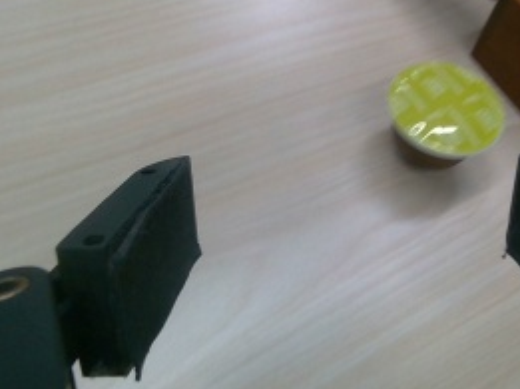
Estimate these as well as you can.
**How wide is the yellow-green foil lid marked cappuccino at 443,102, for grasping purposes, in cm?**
5.2

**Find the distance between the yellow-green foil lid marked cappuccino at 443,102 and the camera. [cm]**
19.6

